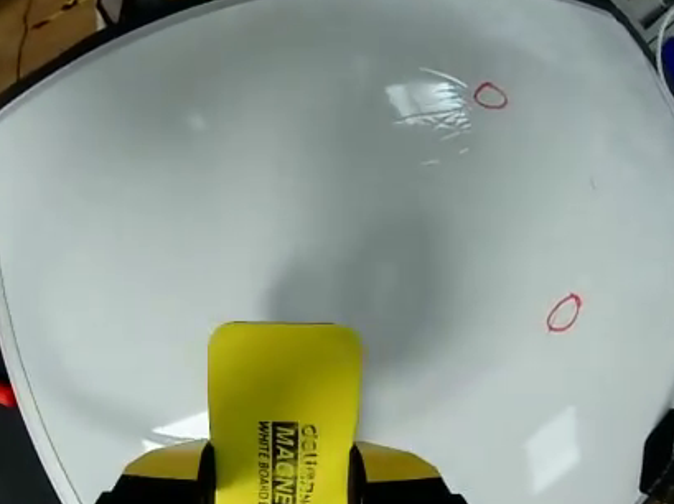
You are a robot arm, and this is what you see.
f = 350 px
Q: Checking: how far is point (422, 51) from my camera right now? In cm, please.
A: 22.6 cm
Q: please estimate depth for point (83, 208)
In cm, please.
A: 16.9 cm
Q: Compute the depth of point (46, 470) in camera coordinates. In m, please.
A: 0.130 m
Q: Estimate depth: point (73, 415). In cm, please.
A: 14.3 cm
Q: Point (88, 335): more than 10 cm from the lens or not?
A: yes
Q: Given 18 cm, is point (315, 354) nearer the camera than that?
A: yes
